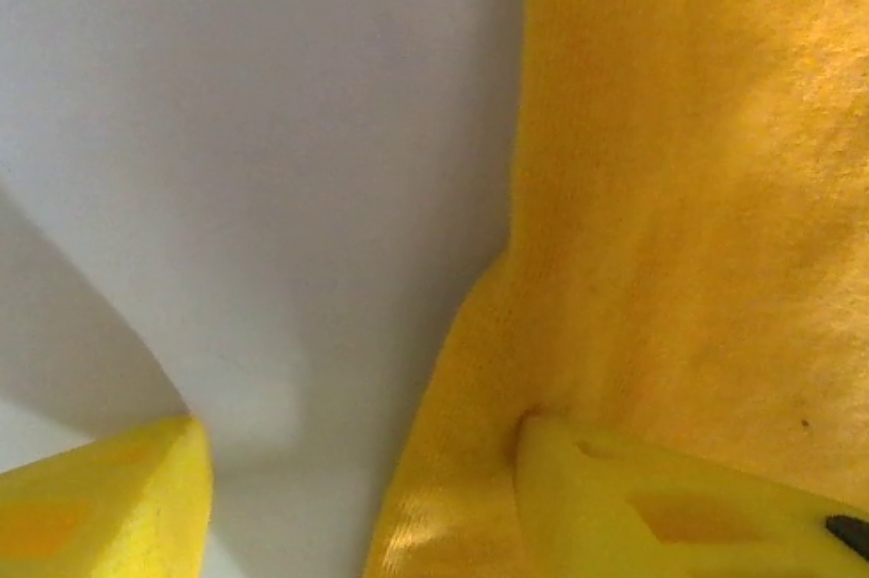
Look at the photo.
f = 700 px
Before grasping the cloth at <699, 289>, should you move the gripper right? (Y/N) Y
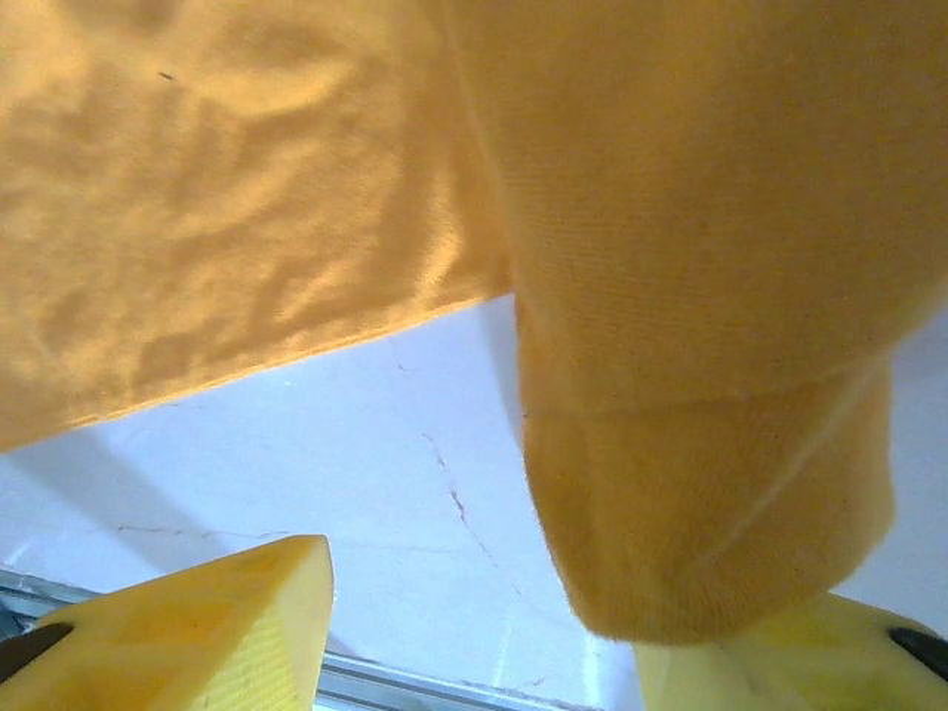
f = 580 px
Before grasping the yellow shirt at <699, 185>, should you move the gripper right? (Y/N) Y
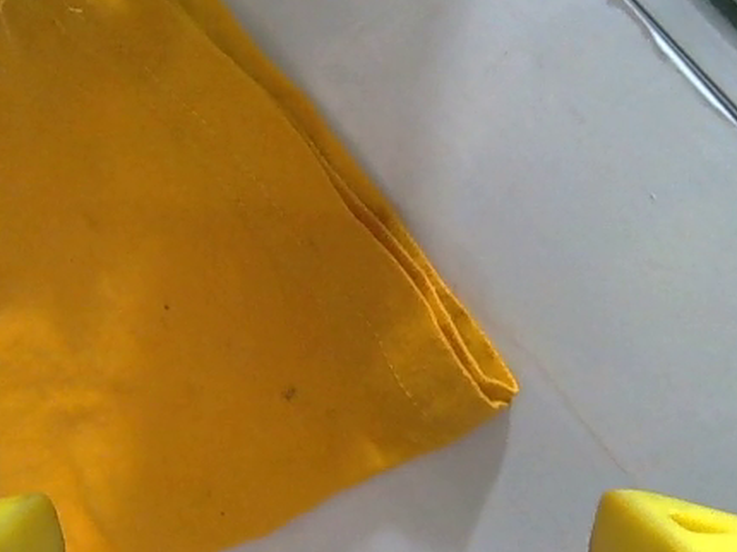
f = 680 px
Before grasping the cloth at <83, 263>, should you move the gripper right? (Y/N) N
